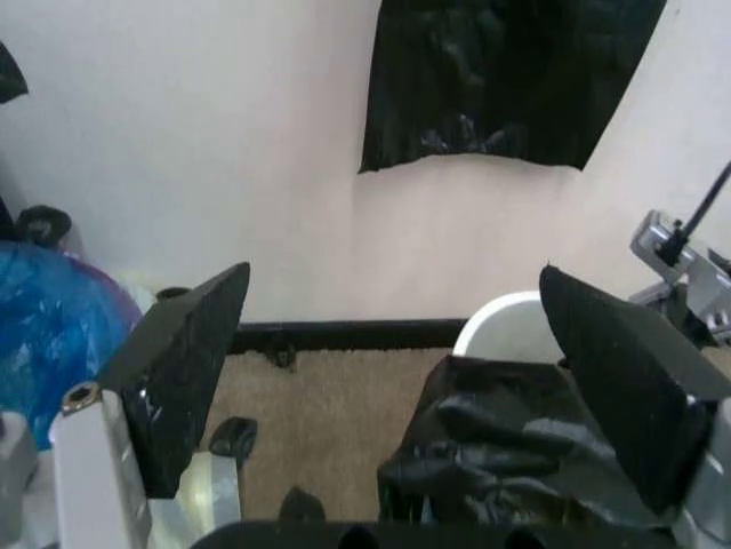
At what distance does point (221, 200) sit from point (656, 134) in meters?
0.591

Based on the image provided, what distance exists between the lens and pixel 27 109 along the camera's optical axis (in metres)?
0.387

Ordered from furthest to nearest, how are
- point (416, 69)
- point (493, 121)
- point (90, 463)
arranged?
point (493, 121)
point (416, 69)
point (90, 463)

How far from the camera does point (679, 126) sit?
0.500m

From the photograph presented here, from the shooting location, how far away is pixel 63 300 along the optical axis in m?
0.369

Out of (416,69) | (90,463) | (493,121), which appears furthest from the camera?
(493,121)

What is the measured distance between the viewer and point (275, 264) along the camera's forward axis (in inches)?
21.35

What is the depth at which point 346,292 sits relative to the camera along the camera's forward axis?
1.935 ft

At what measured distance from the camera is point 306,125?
17.18 inches

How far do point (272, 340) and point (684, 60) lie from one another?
0.636 metres

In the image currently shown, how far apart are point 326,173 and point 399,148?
0.358 ft

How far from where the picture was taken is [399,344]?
66.5cm

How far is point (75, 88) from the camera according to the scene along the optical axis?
15.06 inches

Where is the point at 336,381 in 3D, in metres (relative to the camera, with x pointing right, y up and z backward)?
(-0.045, -0.129, -0.618)

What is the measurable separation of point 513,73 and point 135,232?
1.611ft

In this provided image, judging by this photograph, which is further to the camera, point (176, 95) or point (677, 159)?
point (677, 159)

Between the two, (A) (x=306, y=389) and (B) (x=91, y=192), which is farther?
(A) (x=306, y=389)

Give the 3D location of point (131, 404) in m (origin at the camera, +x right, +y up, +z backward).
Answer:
(-0.045, -0.018, -0.072)

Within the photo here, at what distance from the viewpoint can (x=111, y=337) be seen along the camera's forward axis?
38.2 centimetres

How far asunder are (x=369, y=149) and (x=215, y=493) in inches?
14.22

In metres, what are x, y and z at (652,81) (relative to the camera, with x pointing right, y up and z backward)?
(0.364, 0.186, -0.461)

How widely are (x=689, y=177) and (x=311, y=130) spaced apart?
565 mm
